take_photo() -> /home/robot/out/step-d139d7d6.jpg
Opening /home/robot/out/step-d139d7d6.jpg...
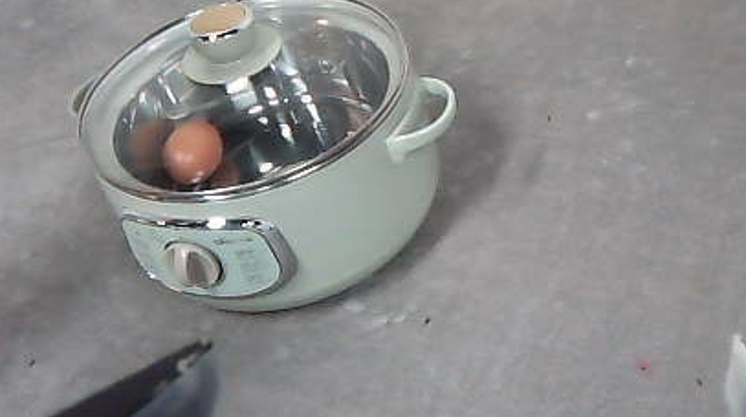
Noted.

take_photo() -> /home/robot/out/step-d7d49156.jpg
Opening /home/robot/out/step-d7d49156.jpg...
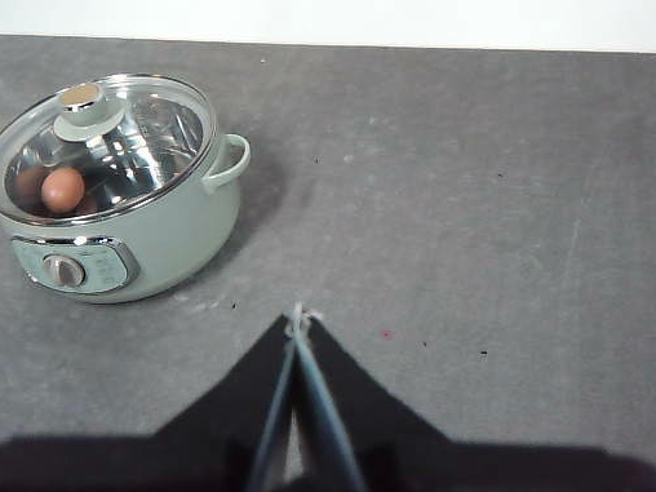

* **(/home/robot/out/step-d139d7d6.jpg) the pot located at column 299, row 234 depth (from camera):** 54.7 centimeters.
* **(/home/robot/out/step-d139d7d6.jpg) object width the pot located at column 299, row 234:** 23.3 centimeters.
